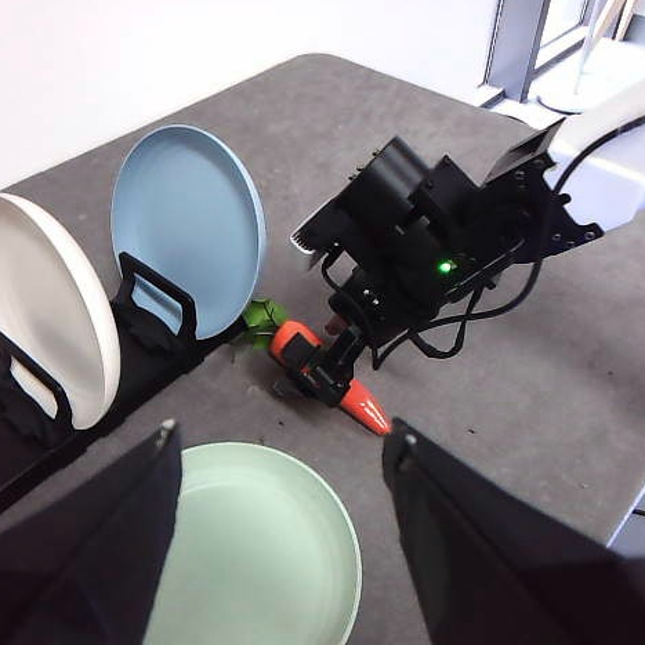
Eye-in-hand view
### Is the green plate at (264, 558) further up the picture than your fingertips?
No.

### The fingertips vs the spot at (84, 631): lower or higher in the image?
Higher.

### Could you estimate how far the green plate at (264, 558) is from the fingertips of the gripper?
369 mm.

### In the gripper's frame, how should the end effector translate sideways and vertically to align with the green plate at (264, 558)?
15 mm left, 262 mm down.

